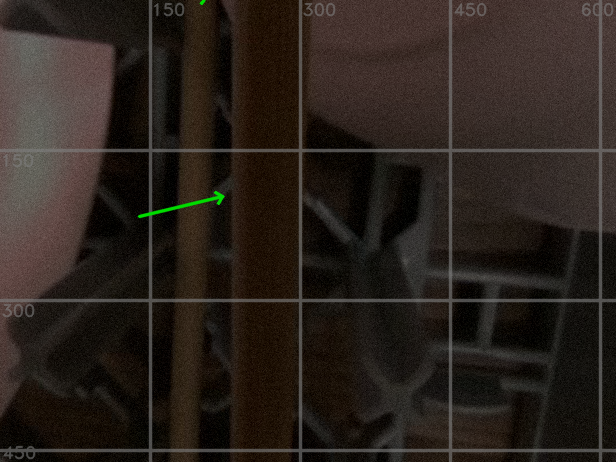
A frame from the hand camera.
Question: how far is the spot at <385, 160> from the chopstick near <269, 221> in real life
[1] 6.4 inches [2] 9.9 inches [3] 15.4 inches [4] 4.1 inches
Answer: 4

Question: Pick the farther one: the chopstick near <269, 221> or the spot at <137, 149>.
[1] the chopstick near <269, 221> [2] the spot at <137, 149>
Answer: 2

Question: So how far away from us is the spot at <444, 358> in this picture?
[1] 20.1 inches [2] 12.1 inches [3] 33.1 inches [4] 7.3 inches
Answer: 4

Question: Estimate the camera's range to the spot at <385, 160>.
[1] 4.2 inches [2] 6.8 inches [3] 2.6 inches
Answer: 2

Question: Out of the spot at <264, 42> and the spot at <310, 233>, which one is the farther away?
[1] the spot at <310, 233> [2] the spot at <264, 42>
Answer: 1

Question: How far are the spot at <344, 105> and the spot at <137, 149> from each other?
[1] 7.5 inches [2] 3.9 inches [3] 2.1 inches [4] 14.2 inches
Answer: 2

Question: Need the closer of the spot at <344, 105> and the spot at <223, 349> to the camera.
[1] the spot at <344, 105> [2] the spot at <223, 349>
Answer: 1

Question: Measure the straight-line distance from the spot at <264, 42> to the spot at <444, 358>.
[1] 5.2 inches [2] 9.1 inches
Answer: 1

